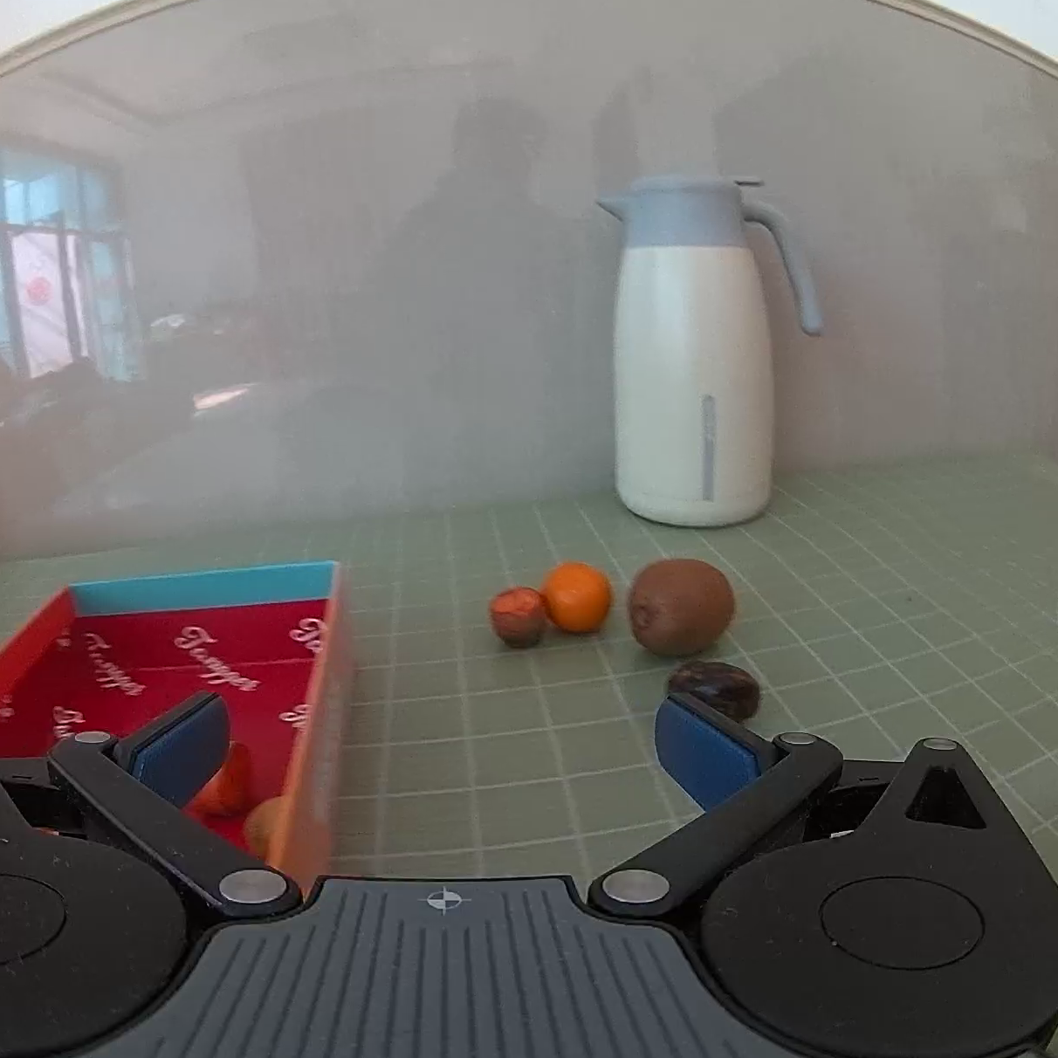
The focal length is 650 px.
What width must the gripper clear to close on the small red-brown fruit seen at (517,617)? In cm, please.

2.9 cm

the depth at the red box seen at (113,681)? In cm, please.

34.1 cm

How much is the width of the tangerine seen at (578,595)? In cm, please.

3.9 cm

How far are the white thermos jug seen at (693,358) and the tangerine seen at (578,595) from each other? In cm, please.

21.1 cm

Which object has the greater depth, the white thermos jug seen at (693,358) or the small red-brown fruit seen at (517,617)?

the white thermos jug

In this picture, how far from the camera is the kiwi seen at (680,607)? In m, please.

0.302 m

